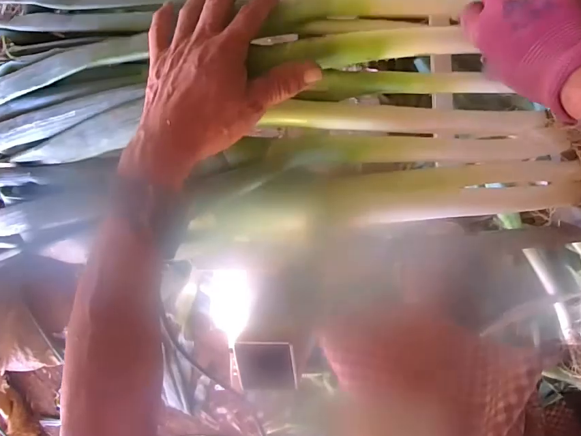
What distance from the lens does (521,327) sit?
2.070 feet

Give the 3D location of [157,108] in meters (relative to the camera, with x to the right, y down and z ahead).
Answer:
(-0.095, -0.070, 0.270)

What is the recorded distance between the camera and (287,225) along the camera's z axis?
0.366 meters

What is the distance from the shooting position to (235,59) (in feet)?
0.922

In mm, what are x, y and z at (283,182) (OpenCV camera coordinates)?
(-6, -30, 356)

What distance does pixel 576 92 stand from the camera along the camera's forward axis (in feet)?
0.667

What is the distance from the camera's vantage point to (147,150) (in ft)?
0.849

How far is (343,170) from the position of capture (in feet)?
1.139

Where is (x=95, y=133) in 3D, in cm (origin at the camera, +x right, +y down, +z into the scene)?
(-17.6, -6.6, 33.3)

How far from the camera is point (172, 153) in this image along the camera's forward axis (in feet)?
0.866

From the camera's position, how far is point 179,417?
0.827 metres

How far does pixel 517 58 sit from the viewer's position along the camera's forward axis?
0.742 feet
